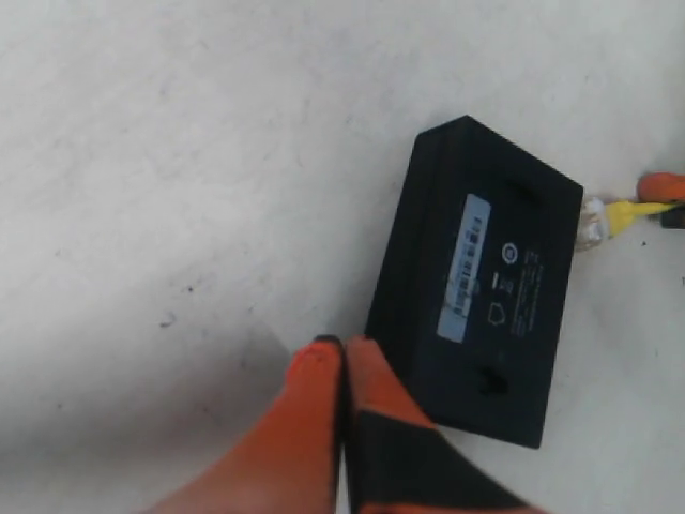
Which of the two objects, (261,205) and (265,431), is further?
(261,205)

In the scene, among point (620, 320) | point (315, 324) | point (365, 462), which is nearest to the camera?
point (365, 462)

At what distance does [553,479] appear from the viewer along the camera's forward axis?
0.590 ft

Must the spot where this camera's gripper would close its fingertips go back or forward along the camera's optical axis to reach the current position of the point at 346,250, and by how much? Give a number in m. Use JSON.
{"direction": "forward", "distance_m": 0.024}

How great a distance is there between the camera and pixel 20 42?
10.9 cm

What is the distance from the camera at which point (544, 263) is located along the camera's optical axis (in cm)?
14.9

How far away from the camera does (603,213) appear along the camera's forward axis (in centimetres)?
19.4

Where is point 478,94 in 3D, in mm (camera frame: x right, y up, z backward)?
(46, 46, -175)

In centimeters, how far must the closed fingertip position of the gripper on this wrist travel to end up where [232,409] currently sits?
2.9

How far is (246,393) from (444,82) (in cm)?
11.0

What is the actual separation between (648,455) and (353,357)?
0.557ft

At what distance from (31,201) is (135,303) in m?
0.029

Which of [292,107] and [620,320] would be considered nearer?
[292,107]

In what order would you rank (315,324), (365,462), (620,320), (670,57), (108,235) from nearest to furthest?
(365,462)
(108,235)
(315,324)
(620,320)
(670,57)

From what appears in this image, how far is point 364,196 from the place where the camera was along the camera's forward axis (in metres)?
0.148

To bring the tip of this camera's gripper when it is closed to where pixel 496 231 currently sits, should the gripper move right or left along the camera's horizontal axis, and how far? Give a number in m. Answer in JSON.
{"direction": "right", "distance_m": 0.040}

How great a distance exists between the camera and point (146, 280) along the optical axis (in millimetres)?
117

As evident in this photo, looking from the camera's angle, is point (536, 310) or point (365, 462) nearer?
point (365, 462)

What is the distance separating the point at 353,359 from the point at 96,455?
0.057 metres

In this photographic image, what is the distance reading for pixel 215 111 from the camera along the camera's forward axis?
0.128 m

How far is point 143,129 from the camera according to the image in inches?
4.71

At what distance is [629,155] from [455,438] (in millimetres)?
138

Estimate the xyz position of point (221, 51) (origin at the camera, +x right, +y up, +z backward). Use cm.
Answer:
(-3.0, 4.5, -13.0)

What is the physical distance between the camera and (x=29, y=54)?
11.0 centimetres

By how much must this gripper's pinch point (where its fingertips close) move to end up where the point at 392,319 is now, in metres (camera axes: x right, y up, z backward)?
(0.012, 0.010, -0.016)

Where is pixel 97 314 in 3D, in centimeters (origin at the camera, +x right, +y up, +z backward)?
(-5.1, -1.7, -11.2)

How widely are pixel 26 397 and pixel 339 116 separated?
0.098m
